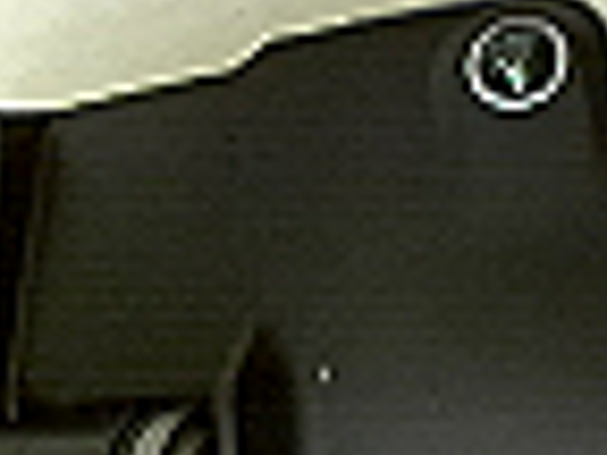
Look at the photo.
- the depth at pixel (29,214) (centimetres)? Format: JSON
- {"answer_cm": 56.6}
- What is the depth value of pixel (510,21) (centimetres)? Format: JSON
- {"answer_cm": 44.4}
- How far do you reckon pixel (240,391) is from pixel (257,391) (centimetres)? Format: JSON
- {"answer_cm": 2.5}
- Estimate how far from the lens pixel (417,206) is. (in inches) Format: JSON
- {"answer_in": 17.3}
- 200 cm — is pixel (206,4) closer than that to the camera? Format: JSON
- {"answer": true}
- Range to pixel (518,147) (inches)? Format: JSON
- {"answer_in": 17.0}
